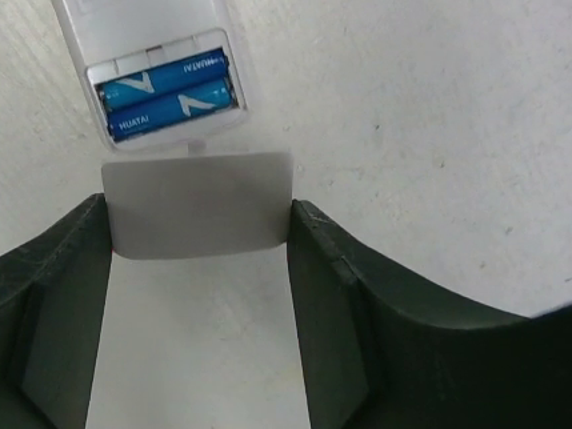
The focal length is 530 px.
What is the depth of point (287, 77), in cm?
19.3
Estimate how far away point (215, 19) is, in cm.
17.1
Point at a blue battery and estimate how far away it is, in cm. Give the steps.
Location: (175, 76)
Opposite edges: (103, 99), (226, 60)
Span in pixels = sqrt((226 - 103)^2 + (99 - 60)^2) = 129 px
Real span: about 4.4 cm
Depth = focal length * real span / span in pixels = 530 * 4.4 / 129 = 18.1 cm
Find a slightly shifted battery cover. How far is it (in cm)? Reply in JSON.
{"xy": [207, 205], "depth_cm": 14.8}
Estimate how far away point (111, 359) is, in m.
0.219
